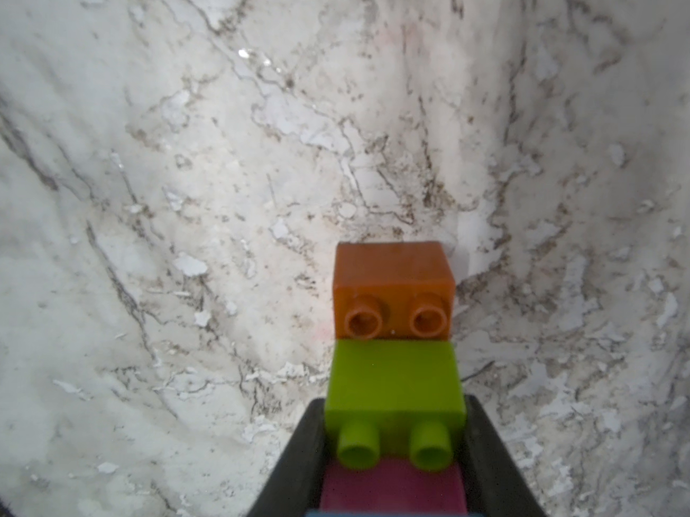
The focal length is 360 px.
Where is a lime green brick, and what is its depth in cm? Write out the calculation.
Position in the image: (393, 401)
Endpoints: (325, 403), (464, 406)
Size in the image = sqrt((464 - 325)^2 + (406 - 403)^2) = 139 px
True size: about 2.9 cm
Depth = focal length * true size / size in the image = 360 * 2.9 / 139 = 7.5 cm
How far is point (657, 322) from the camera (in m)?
0.128
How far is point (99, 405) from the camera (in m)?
0.126
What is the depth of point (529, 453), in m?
0.157
